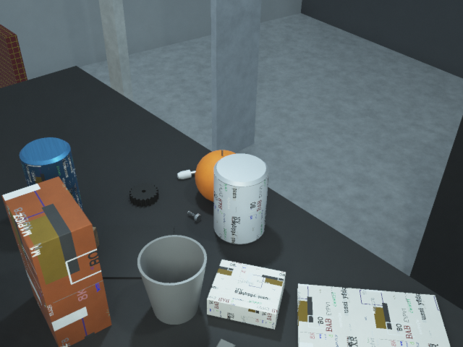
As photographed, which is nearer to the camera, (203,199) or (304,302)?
(304,302)

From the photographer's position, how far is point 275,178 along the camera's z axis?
2424 millimetres

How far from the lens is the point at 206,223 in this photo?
739mm

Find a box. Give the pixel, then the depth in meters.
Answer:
(59, 259), 0.495 meters

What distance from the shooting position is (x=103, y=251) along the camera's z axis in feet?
2.248

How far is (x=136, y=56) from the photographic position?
3599 mm

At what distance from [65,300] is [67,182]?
0.205 metres

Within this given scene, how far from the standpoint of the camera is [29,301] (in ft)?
2.022

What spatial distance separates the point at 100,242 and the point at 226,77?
1.687 meters

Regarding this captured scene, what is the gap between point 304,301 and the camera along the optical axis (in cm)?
61.1

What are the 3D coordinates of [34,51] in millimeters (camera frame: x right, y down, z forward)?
(-1262, -780, 3198)

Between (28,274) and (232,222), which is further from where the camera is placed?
(232,222)

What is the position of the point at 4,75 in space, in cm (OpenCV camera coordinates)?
(-94.1, -40.7, 207.3)

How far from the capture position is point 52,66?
331.6 cm

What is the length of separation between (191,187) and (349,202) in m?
1.600

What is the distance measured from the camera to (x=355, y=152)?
8.602ft

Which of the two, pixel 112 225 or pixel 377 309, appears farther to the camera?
pixel 112 225

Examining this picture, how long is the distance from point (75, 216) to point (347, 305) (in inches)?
13.27
